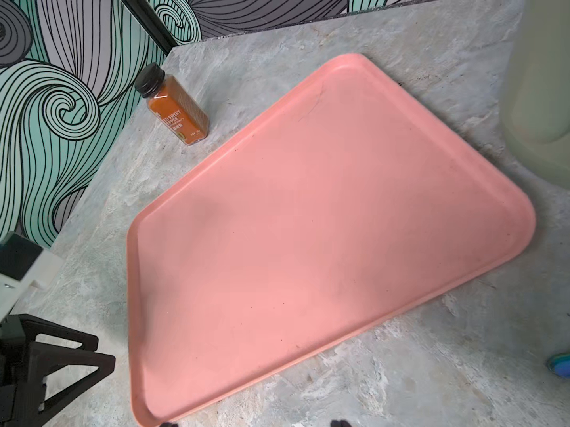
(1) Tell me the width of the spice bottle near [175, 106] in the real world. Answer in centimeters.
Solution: 5.2 cm
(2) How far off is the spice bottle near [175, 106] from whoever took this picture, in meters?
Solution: 0.371 m
